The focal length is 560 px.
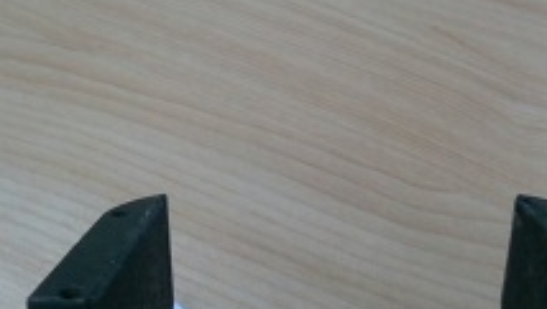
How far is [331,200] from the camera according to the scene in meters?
0.188

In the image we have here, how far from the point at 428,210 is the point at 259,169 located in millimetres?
60

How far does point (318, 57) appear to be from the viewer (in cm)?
24.2

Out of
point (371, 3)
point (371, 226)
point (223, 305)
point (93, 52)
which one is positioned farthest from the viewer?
point (371, 3)

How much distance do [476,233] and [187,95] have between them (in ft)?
0.391

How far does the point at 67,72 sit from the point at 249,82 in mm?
73

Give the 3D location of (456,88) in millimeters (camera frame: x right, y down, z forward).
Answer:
(76, -27, 231)

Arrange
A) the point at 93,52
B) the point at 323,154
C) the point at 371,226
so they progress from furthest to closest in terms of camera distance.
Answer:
the point at 93,52
the point at 323,154
the point at 371,226

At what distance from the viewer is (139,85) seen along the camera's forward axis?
22.5 cm

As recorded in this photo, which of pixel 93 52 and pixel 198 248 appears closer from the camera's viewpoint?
pixel 198 248

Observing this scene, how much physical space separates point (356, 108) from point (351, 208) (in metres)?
0.050

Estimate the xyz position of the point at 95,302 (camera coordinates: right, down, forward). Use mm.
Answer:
(-21, 18, 67)

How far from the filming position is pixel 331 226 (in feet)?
0.594

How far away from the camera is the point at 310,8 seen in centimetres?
26.6

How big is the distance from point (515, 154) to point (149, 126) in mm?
137

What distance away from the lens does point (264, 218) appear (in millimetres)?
182

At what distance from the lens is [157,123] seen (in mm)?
211

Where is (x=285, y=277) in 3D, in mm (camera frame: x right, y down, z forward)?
(4, 38, 167)

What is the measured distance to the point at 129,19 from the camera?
25.5cm

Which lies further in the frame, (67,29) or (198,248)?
(67,29)

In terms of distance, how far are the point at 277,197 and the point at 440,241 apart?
56 millimetres

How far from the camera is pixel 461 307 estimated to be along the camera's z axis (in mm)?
162

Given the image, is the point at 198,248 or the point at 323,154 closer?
the point at 198,248
